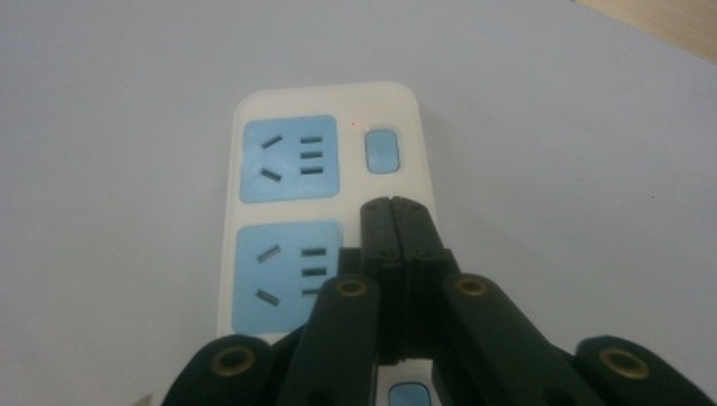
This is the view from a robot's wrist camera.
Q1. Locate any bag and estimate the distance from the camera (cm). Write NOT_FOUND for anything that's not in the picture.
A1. NOT_FOUND

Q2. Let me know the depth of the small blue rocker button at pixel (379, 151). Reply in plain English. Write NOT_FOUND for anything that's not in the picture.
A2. Approximately 13.2 cm.

